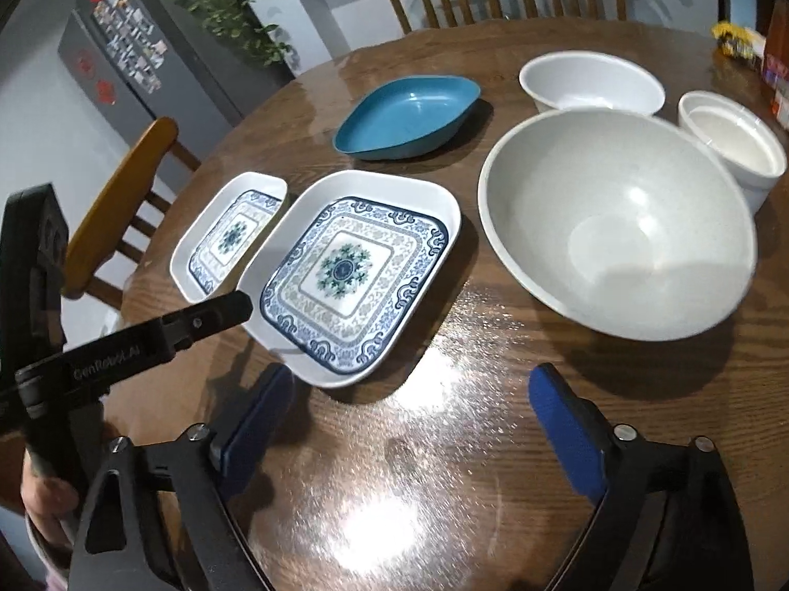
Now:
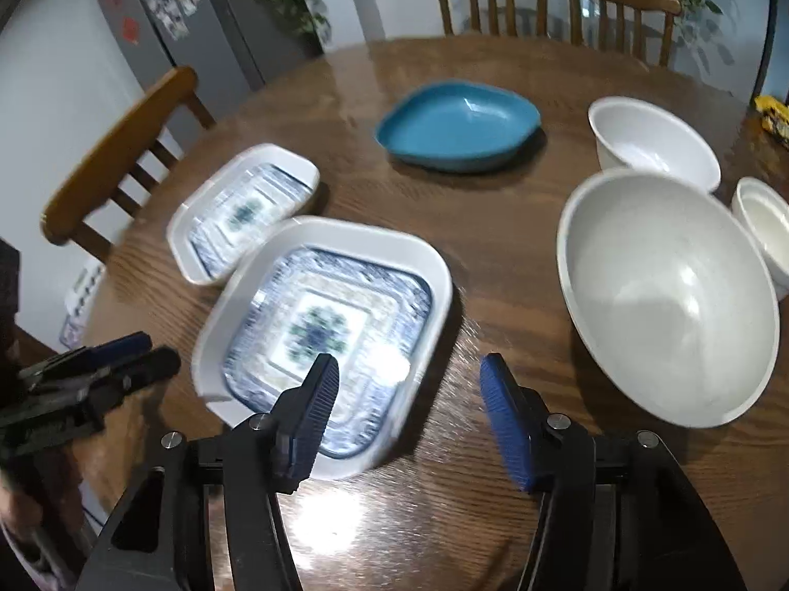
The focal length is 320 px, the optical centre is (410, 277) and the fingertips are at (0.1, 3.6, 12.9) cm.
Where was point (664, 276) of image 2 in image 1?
[619, 206]
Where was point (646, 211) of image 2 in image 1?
[587, 149]
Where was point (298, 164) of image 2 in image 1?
[273, 184]
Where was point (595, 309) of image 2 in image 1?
[546, 251]
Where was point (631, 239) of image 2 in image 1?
[573, 178]
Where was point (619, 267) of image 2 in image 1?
[568, 209]
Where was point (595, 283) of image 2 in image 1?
[542, 228]
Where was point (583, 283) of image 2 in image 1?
[526, 229]
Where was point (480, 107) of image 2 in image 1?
[425, 96]
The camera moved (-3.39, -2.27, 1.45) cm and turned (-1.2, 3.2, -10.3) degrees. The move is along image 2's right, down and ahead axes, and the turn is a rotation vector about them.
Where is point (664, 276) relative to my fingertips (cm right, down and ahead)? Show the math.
Match in image 1: (619, 206)
Lens distortion: too large to triangulate
Depth by eye ~ 15.3 cm
Right of the camera ~ 15.8 cm
Down from the camera ~ -0.1 cm
Offset = (right, down, depth) - fingertips = (15.8, -0.1, 15.3) - (0.1, 3.6, 12.9) = (15.7, -3.7, 2.4) cm
Between the fingers? no
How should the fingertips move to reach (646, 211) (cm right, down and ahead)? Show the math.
Match in image 1: (587, 149)
Lens distortion: too large to triangulate
Depth by eye ~ 14.9 cm
Right of the camera ~ 14.0 cm
Down from the camera ~ -3.9 cm
Offset = (right, down, depth) - fingertips = (14.0, -3.9, 14.9) - (0.1, 3.6, 12.9) = (13.9, -7.5, 2.0) cm
Between the fingers? no
